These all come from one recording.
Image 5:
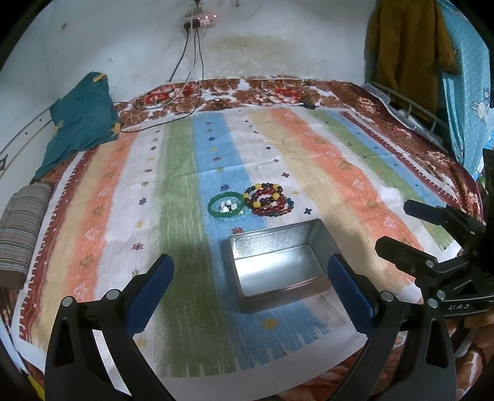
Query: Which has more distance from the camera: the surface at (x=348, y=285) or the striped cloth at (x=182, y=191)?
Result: The striped cloth at (x=182, y=191).
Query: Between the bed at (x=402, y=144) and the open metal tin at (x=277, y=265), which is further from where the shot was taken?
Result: The bed.
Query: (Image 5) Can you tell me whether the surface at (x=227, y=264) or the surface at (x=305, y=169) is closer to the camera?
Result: The surface at (x=227, y=264).
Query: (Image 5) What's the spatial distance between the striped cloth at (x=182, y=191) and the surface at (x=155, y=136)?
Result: 12.6 in.
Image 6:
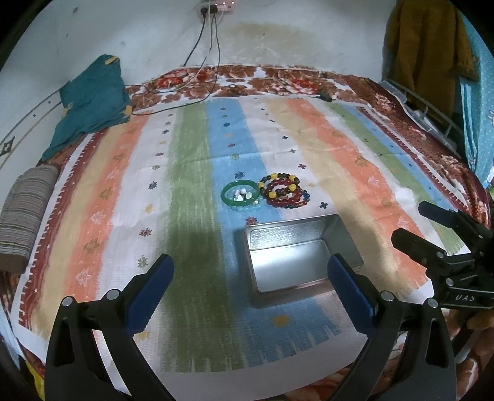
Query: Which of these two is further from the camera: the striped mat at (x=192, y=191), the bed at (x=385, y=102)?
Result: The bed.
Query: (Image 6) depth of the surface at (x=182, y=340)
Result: 7.0 in.
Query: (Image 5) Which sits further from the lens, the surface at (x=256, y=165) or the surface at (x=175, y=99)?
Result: The surface at (x=175, y=99).
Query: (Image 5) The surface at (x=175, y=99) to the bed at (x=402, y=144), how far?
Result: 44.0 in.
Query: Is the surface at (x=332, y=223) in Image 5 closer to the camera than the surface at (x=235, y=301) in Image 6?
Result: Nope.
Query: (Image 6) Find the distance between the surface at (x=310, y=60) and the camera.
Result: 33.1 in.
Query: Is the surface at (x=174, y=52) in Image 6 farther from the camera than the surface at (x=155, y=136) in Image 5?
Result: Yep.
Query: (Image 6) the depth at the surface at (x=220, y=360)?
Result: 6.5 in.
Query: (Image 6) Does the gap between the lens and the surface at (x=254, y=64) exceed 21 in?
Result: Yep.
